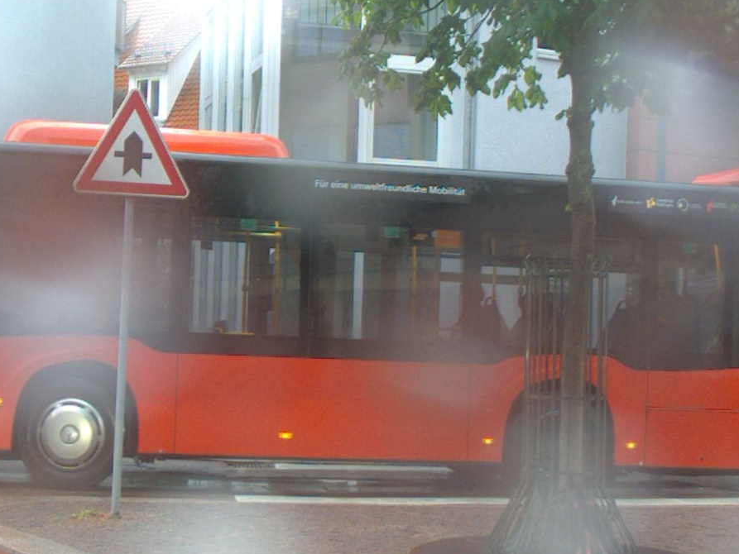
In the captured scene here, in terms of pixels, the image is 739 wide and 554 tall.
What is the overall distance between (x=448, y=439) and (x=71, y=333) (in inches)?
137

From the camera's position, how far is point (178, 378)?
11.5m

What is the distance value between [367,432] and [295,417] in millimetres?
667

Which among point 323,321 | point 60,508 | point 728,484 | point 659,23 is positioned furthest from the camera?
point 323,321

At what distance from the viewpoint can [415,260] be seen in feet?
47.9

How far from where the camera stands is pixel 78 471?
37.0 feet

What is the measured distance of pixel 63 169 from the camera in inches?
369

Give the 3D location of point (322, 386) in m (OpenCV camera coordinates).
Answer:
(-0.42, 0.92, 11.81)

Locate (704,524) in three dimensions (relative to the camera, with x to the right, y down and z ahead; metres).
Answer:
(0.94, 0.67, 3.89)

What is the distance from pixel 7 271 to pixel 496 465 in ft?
15.3

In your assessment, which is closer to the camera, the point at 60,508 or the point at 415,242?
the point at 60,508

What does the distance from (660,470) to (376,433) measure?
806cm

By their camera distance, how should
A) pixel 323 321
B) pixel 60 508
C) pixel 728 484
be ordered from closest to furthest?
1. pixel 728 484
2. pixel 60 508
3. pixel 323 321

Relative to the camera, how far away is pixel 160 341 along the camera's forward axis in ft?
37.6

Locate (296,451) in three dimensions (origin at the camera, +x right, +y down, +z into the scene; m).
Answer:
(-0.64, 1.46, 11.71)

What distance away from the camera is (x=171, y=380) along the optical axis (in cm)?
1143

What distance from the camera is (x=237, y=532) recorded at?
9.16 metres

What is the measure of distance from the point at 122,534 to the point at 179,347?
2849 mm

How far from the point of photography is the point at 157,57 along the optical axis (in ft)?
104

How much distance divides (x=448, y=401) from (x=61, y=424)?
3.45 meters

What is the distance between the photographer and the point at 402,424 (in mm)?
11991

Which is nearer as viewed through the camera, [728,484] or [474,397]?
[728,484]

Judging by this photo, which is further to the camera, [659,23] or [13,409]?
[13,409]
